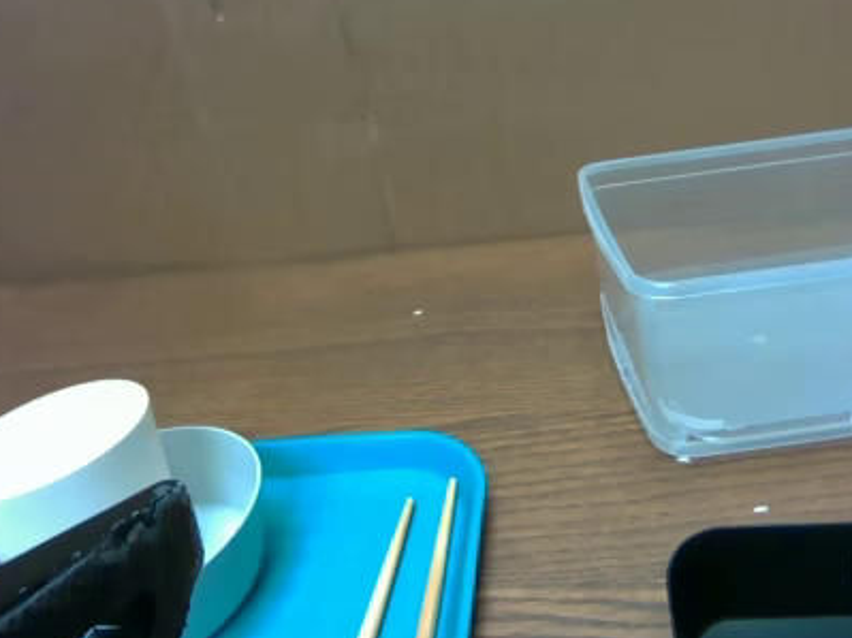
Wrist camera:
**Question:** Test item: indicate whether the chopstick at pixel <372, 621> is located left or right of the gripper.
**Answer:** Left.

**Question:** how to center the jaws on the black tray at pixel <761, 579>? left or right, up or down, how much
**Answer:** Right by 9.0 centimetres, then down by 14.8 centimetres.

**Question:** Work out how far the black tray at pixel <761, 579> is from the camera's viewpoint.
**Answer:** Around 26.4 centimetres.

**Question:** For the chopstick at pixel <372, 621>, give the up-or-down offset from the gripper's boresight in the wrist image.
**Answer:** Down by 18.3 centimetres.

